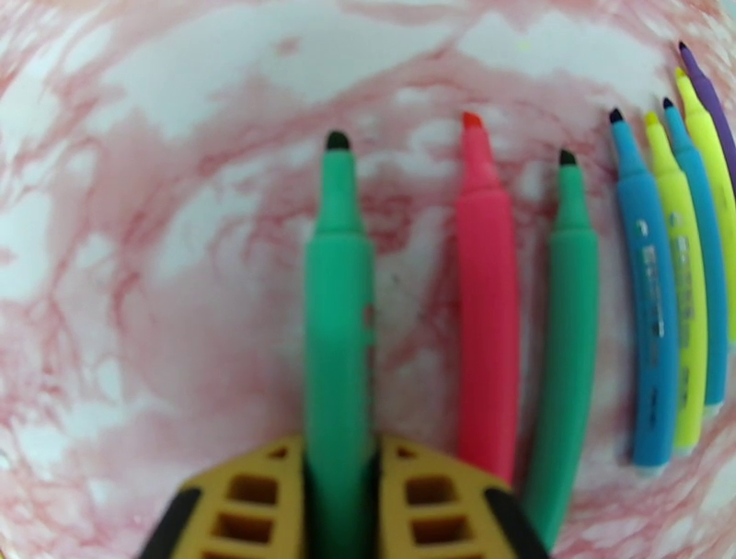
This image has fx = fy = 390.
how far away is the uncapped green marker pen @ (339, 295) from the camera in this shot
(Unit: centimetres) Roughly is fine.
I'd estimate 7 centimetres.

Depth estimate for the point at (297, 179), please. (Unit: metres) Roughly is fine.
The point at (297, 179) sits about 0.11 metres away.

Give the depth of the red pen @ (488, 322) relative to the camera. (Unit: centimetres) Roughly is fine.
The depth is 9 centimetres.

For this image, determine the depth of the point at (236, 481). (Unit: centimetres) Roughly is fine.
I'd say 6 centimetres.

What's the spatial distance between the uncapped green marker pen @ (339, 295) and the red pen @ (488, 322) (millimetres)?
About 39 millimetres, straight-line.

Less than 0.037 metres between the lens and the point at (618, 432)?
Nope.

